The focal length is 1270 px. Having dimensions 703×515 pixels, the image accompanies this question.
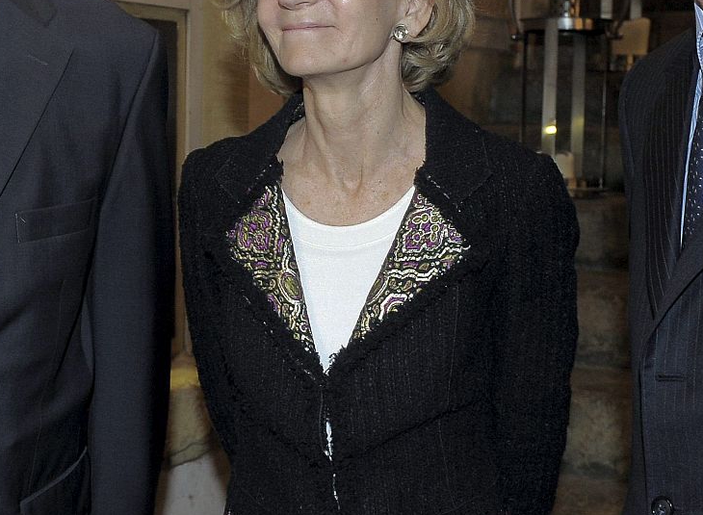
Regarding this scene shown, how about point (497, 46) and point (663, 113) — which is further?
point (497, 46)

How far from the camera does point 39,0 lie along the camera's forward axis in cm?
176

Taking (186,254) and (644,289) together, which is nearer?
(644,289)

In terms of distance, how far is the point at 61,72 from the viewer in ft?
5.61

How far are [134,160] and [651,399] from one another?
79 cm

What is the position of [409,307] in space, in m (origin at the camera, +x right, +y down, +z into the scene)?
(0.08, 0.07, 1.84)

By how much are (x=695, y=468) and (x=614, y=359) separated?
245cm

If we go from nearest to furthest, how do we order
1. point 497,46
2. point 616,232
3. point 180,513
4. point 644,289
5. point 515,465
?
point 644,289, point 515,465, point 180,513, point 616,232, point 497,46

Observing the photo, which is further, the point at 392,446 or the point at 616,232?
the point at 616,232

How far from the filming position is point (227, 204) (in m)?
1.98

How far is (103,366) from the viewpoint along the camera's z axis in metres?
1.85

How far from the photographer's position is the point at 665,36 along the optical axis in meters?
5.74

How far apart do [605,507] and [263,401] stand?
5.77 feet

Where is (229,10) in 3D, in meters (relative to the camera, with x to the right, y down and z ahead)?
(-0.21, -0.43, 2.17)

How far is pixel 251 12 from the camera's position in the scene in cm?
215

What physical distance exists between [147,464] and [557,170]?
0.78m

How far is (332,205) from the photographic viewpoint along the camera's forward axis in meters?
1.96

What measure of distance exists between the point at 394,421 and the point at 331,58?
0.54 m

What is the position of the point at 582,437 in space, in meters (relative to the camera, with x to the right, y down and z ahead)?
(0.65, 0.51, 3.65)

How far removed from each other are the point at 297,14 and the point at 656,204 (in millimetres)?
611

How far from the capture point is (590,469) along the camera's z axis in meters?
3.65

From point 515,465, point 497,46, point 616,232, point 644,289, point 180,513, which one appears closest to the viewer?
point 644,289

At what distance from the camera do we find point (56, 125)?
170 centimetres
